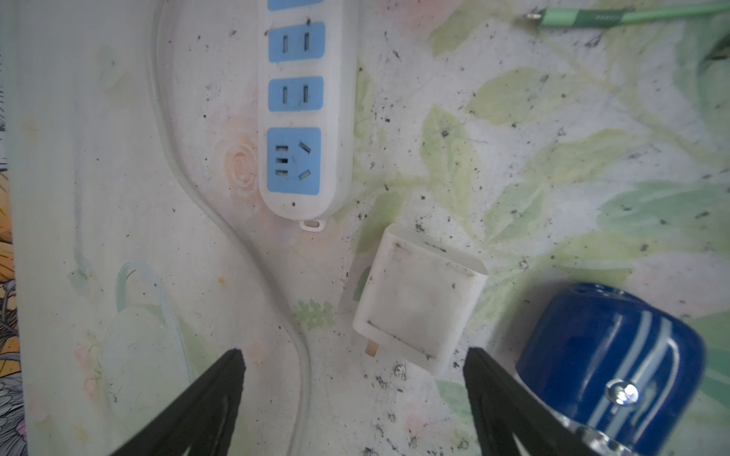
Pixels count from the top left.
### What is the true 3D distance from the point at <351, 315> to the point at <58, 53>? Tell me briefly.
14.5 inches

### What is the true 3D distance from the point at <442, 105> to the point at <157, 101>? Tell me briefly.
8.8 inches

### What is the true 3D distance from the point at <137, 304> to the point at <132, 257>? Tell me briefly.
1.8 inches

